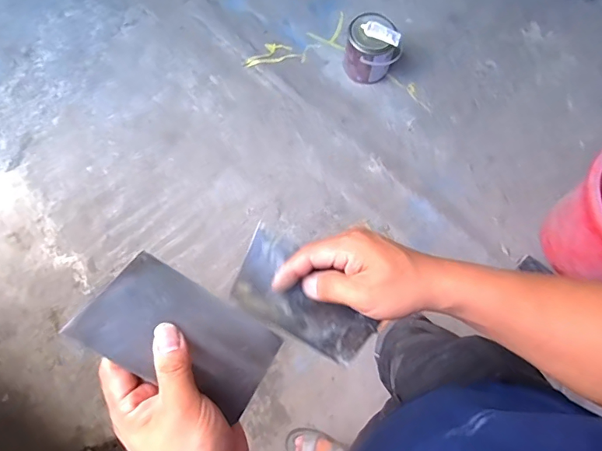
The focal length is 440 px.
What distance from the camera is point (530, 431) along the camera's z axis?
311 mm

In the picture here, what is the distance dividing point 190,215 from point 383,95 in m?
0.812

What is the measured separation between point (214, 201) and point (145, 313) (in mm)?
1157

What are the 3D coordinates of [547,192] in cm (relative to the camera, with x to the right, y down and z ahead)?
(83.1, -11.2, 150.1)

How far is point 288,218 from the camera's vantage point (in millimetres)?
1424

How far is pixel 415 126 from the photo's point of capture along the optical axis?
1.554m

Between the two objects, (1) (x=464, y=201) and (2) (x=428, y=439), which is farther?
(1) (x=464, y=201)

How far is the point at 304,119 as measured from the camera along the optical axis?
5.011ft

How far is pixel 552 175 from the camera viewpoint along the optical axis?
152.4 cm

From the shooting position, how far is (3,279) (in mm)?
1477

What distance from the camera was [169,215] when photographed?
58.04 inches

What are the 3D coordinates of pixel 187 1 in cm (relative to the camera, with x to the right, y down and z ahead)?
(-43.4, -85.2, 169.3)

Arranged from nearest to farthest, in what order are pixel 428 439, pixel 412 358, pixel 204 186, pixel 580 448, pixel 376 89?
1. pixel 580 448
2. pixel 428 439
3. pixel 412 358
4. pixel 204 186
5. pixel 376 89

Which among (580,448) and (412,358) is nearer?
(580,448)

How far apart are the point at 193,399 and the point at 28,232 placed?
5.001 feet

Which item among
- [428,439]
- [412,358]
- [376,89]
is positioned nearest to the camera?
[428,439]

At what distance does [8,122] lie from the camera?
166.0 centimetres

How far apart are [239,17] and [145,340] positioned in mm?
1633

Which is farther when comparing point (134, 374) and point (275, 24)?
point (275, 24)

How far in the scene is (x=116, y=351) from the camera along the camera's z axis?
1.008 feet

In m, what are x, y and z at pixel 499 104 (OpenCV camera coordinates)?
(0.735, -0.448, 1.644)

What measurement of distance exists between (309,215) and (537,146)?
85.9cm

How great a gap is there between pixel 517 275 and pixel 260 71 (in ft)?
4.613
